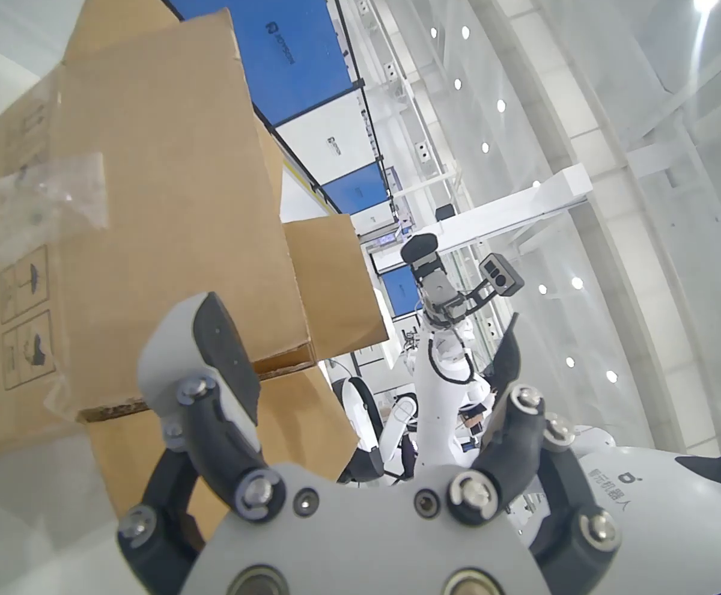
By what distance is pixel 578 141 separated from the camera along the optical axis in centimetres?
384.2

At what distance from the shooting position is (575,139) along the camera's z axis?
3846 mm

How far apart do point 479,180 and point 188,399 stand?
6.60 m

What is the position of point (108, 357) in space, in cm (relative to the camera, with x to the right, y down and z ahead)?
(-12.8, 3.0, 14.2)

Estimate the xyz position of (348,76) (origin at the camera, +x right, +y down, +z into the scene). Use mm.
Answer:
(-120, -2061, 2628)

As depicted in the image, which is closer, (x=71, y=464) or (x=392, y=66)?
(x=71, y=464)

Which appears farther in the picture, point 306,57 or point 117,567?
point 306,57

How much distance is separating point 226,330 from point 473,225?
211.96 inches

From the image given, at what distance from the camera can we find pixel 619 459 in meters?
0.34

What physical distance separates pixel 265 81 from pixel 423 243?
279.1 centimetres

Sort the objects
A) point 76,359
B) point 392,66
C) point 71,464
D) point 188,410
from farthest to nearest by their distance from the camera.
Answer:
1. point 392,66
2. point 71,464
3. point 76,359
4. point 188,410

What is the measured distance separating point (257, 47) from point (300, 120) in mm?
828

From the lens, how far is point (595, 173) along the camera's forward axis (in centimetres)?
382.9

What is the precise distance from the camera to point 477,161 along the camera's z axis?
564.0cm

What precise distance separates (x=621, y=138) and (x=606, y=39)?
1.27 m

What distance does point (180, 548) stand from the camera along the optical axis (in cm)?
6.2

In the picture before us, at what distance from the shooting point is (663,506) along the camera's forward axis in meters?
0.25

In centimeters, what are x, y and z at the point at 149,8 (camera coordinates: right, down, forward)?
(-18.1, -24.7, 22.4)

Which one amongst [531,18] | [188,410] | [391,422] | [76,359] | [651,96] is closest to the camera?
[188,410]

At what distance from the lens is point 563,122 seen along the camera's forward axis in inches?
152.02

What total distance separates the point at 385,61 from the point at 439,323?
6.56m

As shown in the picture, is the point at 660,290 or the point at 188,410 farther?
the point at 660,290

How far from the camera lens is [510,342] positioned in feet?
0.34
